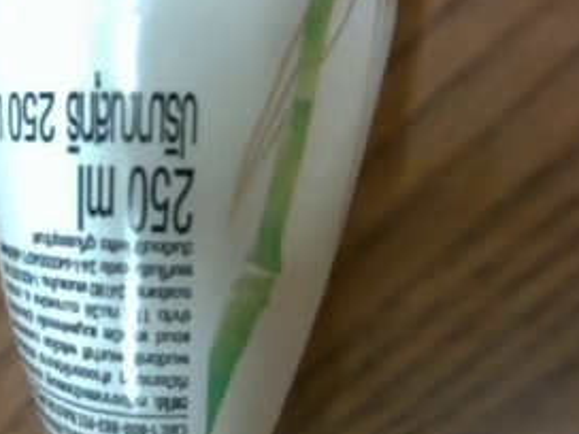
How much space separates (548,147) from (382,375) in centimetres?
4.7

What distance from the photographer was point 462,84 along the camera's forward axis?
125mm

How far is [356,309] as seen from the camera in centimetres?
12.7

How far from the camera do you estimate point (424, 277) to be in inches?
4.96

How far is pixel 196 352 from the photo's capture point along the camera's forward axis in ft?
0.203

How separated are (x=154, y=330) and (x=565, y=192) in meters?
0.087

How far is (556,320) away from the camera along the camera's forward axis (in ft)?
0.412

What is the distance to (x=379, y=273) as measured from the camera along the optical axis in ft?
0.415

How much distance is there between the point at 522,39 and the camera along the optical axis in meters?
0.124

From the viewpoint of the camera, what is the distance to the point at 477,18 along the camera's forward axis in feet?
0.409

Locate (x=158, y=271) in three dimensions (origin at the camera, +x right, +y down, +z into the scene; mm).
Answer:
(-12, 5, 60)

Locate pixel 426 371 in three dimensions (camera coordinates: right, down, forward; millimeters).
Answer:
(24, 27, 127)

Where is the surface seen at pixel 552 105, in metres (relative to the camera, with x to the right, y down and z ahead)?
(0.042, -0.018, 0.125)

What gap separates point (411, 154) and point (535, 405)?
0.158 feet

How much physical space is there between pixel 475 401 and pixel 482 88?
0.176 ft

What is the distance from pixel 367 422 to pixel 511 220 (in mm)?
43

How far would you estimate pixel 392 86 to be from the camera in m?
0.125

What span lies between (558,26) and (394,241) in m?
0.043
